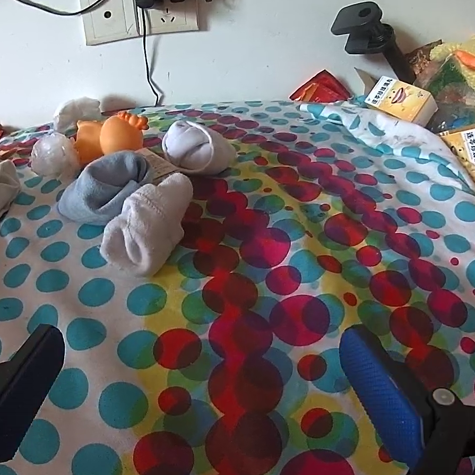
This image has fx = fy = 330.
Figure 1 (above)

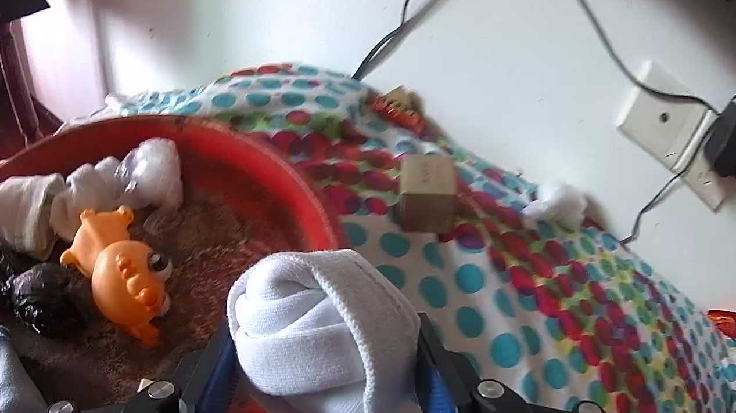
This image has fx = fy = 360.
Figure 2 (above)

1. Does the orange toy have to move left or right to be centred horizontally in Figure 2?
right
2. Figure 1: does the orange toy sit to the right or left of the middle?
left
